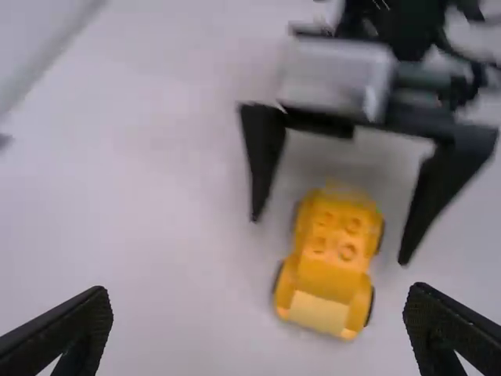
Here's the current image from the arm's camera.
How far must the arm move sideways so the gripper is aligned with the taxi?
0.039 m right

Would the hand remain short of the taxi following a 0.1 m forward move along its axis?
no

